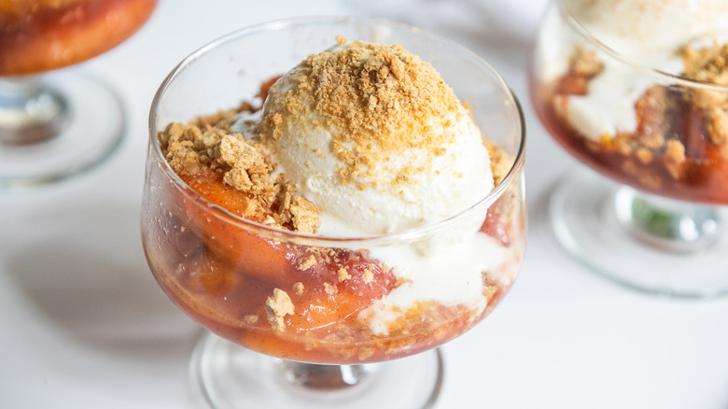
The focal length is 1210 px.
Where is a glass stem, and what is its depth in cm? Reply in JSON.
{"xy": [666, 220], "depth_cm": 41.4}
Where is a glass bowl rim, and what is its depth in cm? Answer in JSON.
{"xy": [317, 237], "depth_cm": 26.5}
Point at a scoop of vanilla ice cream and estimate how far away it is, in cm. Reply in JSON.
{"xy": [374, 140], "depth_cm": 29.0}
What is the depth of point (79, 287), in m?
0.36
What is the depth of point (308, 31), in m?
0.34
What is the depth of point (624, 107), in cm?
35.9
